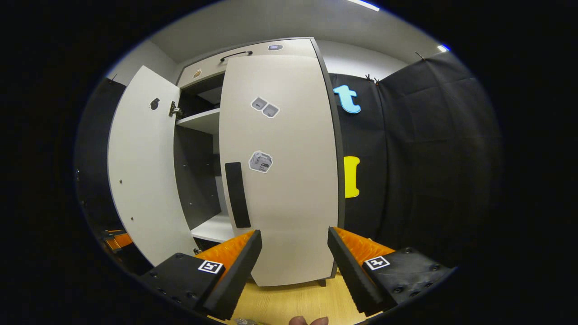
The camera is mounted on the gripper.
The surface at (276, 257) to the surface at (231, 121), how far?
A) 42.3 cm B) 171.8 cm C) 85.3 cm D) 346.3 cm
A
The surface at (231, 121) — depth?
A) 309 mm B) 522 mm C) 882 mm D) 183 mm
A
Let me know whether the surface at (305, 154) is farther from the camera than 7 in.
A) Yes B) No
A
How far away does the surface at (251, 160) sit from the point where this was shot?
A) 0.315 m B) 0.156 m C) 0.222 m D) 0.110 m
A
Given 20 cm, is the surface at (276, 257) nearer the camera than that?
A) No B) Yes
A
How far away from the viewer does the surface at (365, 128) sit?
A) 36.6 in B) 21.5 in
A
